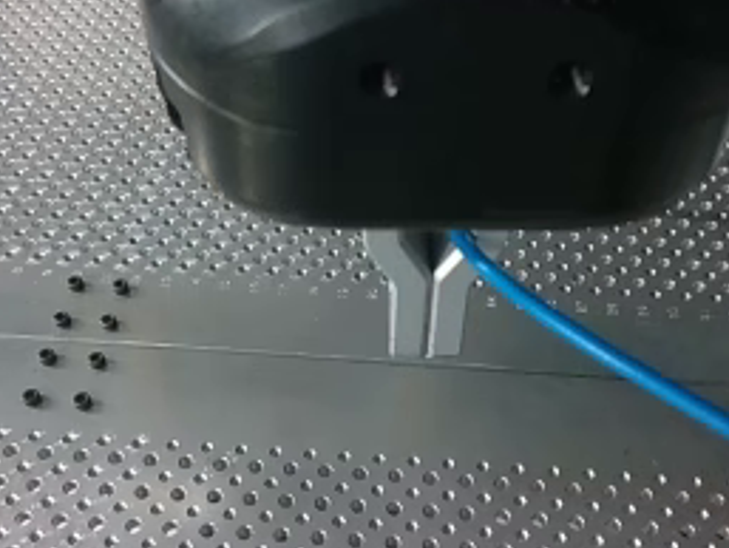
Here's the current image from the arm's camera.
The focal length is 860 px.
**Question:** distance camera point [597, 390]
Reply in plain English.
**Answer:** The distance from the camera to point [597, 390] is 53.0cm.

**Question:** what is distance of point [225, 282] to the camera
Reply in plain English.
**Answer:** Relative to the camera, point [225, 282] sits at a depth of 58.0cm.

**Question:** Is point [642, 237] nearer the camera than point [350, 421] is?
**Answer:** Nope

